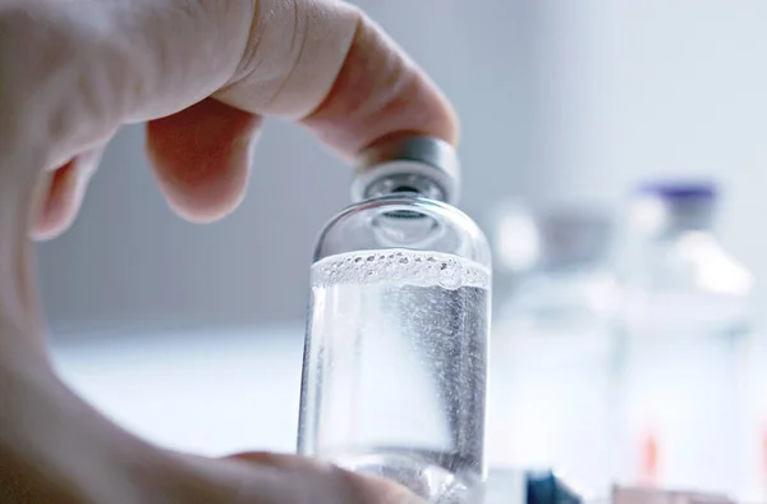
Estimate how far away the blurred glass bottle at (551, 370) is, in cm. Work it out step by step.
Endpoints: (589, 207), (582, 501)
True size ≈ 10.2 cm
Size in pixels = sqrt((589 - 582)^2 + (501 - 207)^2) = 294 px
Focal length ≈ 1180 px
Distance from the camera = focal length * true size / size in pixels = 1180 * 10.2 / 294 = 40.9 cm
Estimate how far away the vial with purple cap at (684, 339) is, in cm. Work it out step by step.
Endpoints: (690, 180), (678, 488)
True size ≈ 9.7 cm
Size in pixels = sqrt((690 - 678)^2 + (488 - 180)^2) = 308 px
Distance from the camera = focal length * true size / size in pixels = 1180 * 9.7 / 308 = 37.2 cm
